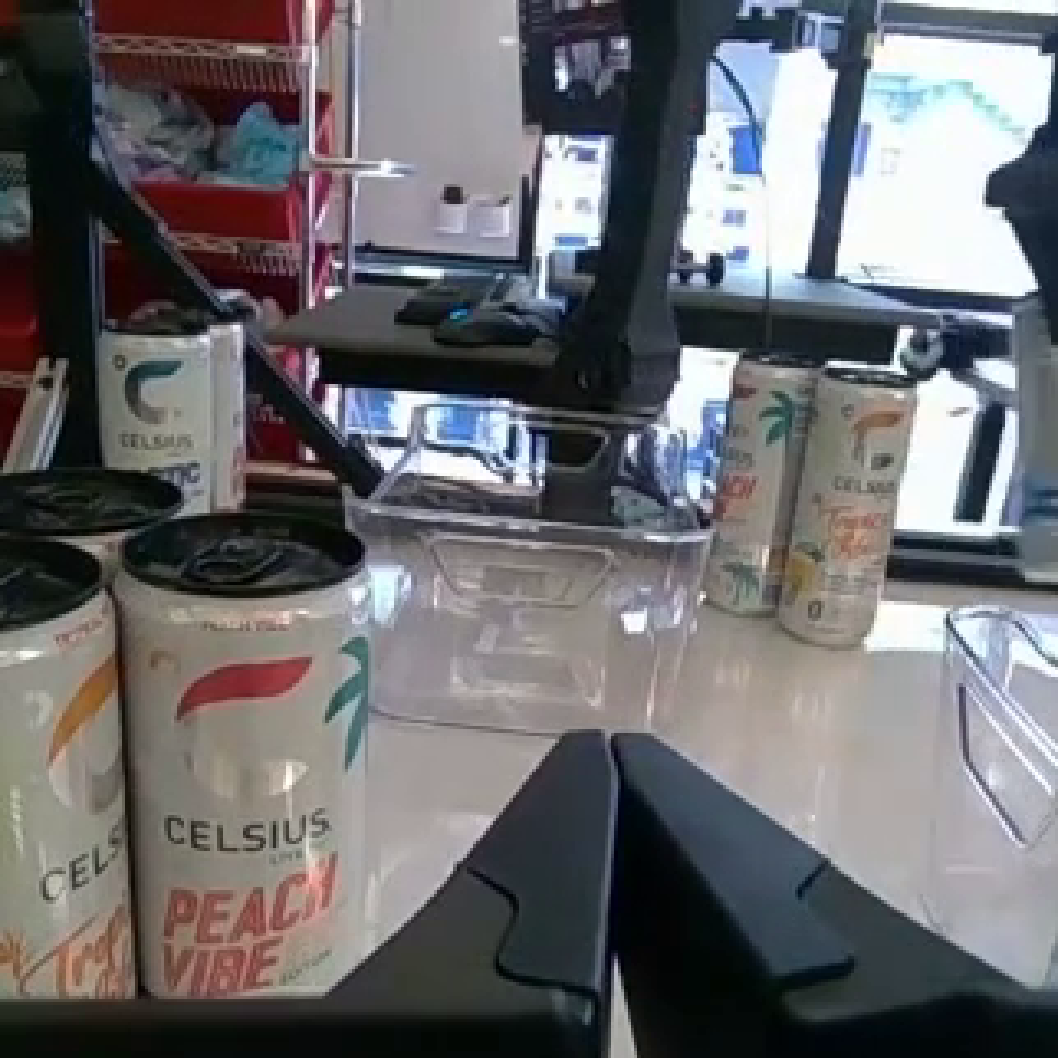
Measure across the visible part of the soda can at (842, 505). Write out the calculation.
Physical span ≈ 5.8 cm
Edges: (799, 498), (896, 515)
Span in the image = sqrt((896 - 799)^2 + (515 - 498)^2) = 98 px
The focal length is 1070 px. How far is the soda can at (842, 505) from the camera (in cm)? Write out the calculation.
Depth = focal length * physical span / span in the image = 1070 * 5.8 / 98 = 63.3 cm
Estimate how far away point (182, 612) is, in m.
0.224
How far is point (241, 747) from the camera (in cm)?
23.7
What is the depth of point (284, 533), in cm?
25.8
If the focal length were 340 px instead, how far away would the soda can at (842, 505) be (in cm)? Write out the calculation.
Depth = focal length * physical span / span in the image = 340 * 5.8 / 98 = 20.1 cm
